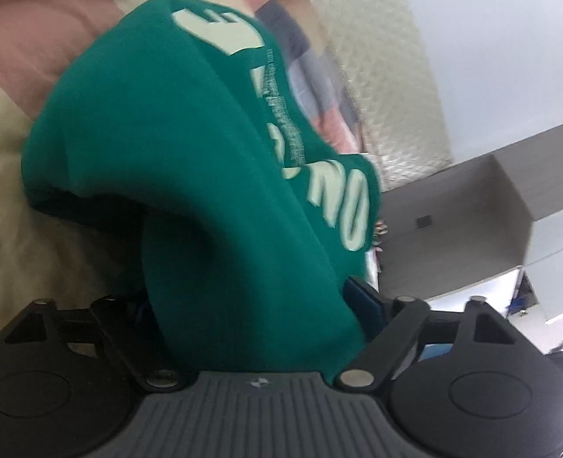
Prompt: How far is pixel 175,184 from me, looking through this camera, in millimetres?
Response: 84 mm

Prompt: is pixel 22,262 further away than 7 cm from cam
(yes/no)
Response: Yes

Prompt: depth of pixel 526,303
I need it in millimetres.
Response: 1569 mm

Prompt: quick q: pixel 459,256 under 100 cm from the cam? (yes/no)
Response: No

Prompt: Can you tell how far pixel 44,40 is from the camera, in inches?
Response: 6.1 in

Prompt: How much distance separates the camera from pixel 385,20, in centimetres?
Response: 96.2 cm

